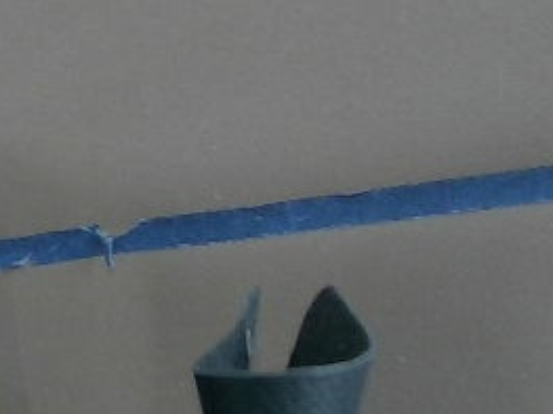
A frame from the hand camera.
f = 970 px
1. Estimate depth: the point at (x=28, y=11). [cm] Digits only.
30
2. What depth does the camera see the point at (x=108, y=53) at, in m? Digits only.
0.30
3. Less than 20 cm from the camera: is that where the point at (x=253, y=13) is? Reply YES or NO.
NO
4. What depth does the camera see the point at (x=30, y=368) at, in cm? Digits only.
30
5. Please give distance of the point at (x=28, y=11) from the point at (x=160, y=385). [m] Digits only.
0.12
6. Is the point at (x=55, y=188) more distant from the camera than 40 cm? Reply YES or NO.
NO
